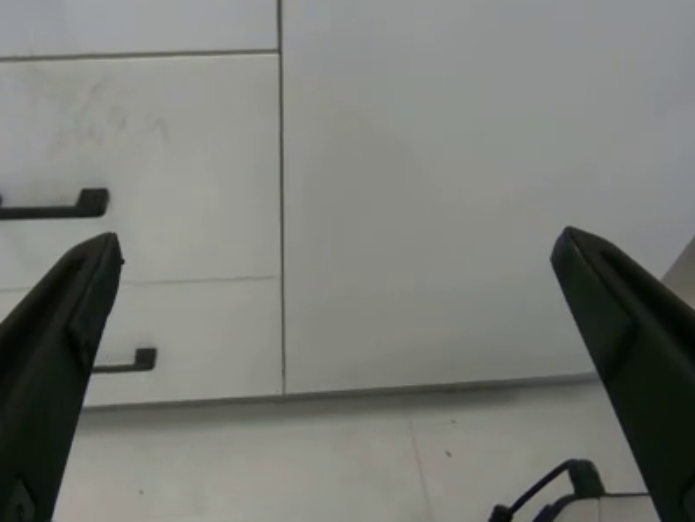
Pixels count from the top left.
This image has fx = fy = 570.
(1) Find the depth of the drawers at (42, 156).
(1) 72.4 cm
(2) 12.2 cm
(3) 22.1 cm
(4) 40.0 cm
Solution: (4) 40.0 cm
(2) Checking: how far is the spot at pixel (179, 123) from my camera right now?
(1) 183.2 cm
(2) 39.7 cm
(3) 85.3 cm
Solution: (2) 39.7 cm
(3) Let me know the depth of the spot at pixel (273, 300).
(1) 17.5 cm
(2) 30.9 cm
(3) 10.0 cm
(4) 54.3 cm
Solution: (4) 54.3 cm
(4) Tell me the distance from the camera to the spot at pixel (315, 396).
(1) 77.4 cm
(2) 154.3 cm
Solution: (1) 77.4 cm
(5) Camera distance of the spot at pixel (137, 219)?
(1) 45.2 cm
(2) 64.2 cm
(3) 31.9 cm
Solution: (1) 45.2 cm
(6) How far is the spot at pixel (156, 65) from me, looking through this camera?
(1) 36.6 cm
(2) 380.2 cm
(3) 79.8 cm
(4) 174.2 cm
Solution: (1) 36.6 cm
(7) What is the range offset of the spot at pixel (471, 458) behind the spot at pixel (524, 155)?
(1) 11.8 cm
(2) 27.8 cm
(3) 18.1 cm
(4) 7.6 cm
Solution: (2) 27.8 cm
